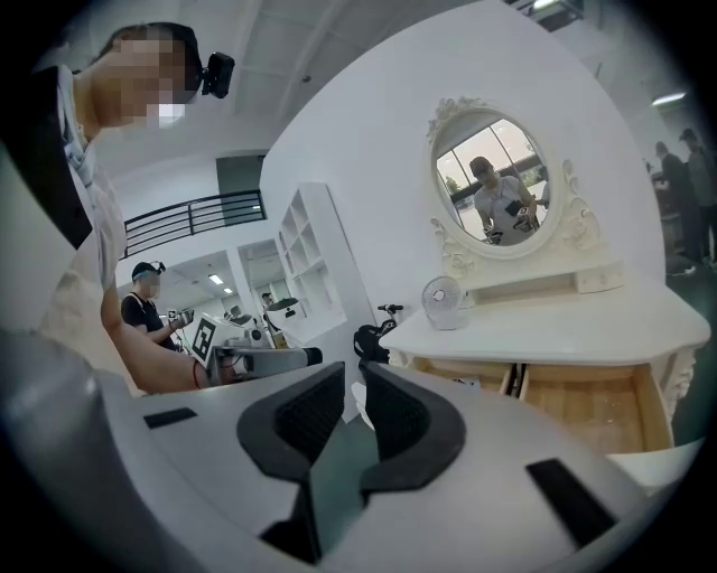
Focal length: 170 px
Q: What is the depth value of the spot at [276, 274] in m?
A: 3.80 m.
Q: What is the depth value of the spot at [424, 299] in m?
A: 0.58 m.
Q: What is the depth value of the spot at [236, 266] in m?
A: 2.83 m.
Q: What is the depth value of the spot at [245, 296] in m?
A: 2.83 m.
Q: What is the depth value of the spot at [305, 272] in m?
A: 1.71 m.
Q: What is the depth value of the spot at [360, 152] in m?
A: 0.96 m.
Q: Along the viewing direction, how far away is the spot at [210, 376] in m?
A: 0.16 m.
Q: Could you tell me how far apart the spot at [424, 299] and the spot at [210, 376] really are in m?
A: 0.61 m.
